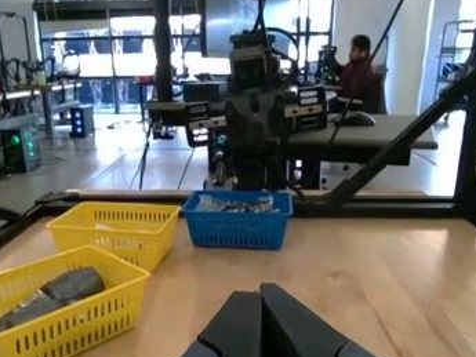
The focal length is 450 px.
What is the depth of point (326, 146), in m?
1.096
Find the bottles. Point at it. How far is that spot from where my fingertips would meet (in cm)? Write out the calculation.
Where the fingertips would meet: pixel (254, 300), depth ~ 11.0 cm
Bottles: pixel (44, 299), depth ~ 41.8 cm
Ahead = object depth - fingertip depth = 41.8 - 11.0 = 30.8 cm
Right of the fingertips ~ -16.8 cm
Down from the fingertips ~ 5.4 cm
Total distance = sqrt(ahead**2 + right**2 + down**2) = sqrt(30.8**2 + (-16.8)**2 + 5.4**2) = 35.5 cm
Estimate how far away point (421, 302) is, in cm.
48.7
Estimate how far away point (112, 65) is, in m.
4.414
